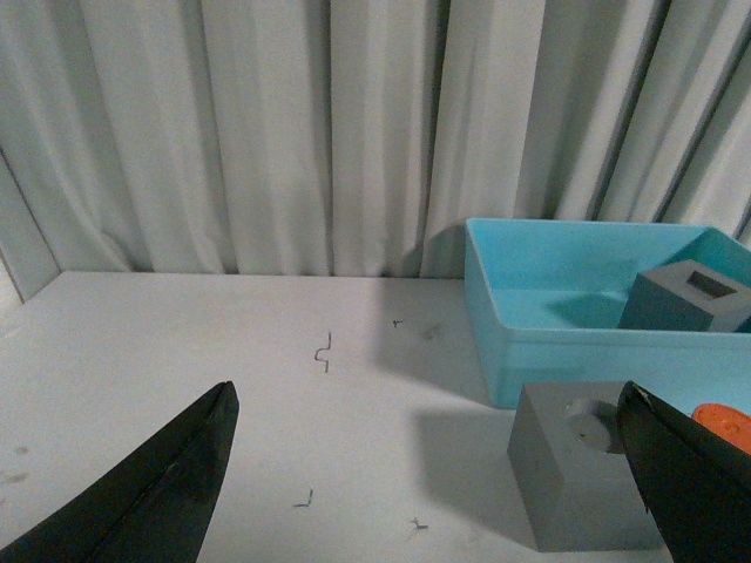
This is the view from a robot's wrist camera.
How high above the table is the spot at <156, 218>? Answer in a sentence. Its height is 9.1 centimeters.
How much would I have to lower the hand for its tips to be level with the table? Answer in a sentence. I'd estimate 26.2 centimeters.
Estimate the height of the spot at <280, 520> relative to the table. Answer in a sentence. It's 0.0 centimeters up.
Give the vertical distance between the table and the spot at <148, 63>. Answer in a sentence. Its height is 27.4 centimeters.
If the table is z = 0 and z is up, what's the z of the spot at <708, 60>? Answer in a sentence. It's 28.4 centimeters up.
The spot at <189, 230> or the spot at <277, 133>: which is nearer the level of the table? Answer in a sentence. The spot at <189, 230> is lower.
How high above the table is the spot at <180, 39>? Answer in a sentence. It's 29.6 centimeters up.
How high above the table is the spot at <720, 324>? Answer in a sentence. It's 6.5 centimeters up.
